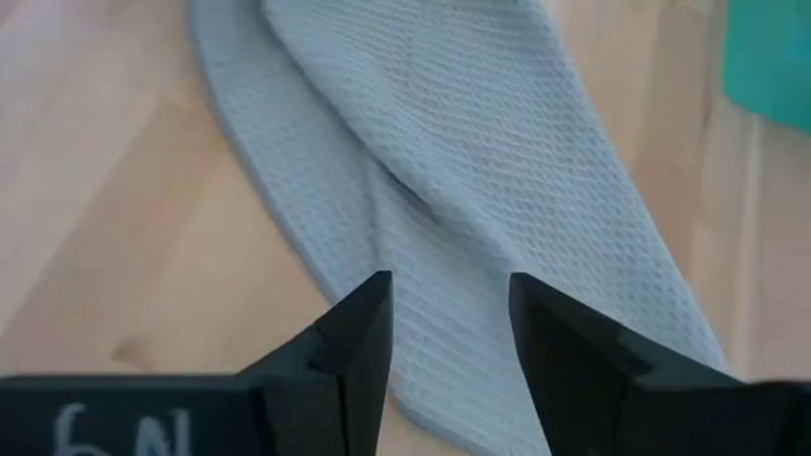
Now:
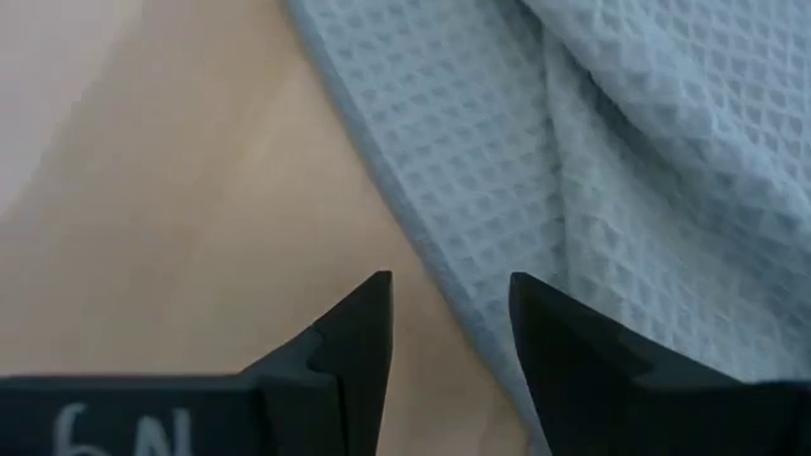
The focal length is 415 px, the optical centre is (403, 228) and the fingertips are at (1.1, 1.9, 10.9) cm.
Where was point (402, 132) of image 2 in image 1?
[287, 192]
